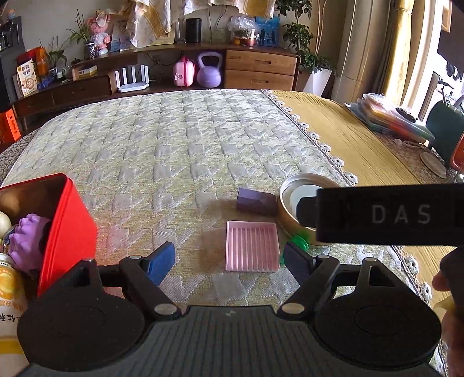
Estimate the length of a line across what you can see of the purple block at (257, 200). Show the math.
Physical span ≈ 2.1 cm
Endpoints: (255, 213), (259, 191)
Apparent span = √((259 − 255)² + (213 − 191)²) = 22 px
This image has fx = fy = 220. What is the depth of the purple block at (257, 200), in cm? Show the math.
Distance = focal length × physical span ÷ apparent span = 220 × 2.1 ÷ 22 = 21.0 cm
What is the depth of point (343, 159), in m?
0.286
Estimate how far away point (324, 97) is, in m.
1.599
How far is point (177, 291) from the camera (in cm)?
14.5
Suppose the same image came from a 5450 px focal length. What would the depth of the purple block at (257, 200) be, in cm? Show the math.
Distance = focal length × physical span ÷ apparent span = 5450 × 2.1 ÷ 22 = 520.2 cm
